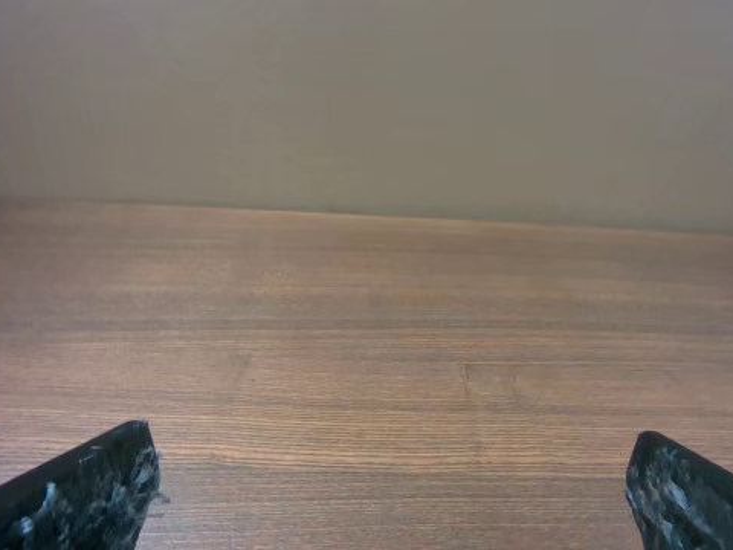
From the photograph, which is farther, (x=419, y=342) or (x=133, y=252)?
(x=133, y=252)

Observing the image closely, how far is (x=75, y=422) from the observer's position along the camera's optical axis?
0.323 m

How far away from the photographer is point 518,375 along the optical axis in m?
0.372

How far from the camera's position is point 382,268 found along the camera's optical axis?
0.509 m

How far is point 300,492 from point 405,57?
0.458 metres

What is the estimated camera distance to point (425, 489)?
283mm

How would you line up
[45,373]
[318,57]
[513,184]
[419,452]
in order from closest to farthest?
[419,452]
[45,373]
[318,57]
[513,184]

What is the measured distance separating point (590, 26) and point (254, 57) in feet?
1.214

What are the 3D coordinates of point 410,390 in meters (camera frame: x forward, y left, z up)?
(0.355, -0.032, -0.083)

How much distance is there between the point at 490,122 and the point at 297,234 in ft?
0.864

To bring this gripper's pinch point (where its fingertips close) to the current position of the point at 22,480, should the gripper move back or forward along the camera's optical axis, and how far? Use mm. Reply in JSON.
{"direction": "back", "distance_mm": 24}

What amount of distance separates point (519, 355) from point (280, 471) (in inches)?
8.15

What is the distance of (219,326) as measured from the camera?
415 millimetres

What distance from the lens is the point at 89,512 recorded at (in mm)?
78

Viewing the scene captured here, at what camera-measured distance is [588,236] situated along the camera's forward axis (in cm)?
59.8

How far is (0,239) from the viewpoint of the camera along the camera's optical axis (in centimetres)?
53.8

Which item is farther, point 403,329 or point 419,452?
point 403,329

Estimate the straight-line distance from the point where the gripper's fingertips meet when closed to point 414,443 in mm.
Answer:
232

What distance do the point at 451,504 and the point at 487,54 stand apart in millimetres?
468

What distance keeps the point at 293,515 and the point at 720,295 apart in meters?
0.470

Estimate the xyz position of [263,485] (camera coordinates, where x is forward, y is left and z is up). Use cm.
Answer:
(28.5, 5.8, -12.0)

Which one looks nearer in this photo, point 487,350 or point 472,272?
point 487,350

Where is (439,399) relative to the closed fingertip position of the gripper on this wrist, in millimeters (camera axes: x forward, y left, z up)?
(253, -46, -54)

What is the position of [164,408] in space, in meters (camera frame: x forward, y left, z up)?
(0.335, 0.133, -0.088)

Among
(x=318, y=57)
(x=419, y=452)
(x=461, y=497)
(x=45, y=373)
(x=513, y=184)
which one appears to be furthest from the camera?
(x=513, y=184)

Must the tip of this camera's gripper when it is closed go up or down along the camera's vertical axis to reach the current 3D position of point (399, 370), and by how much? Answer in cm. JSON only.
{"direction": "down", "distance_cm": 3.8}

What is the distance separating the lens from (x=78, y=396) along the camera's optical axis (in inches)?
13.50
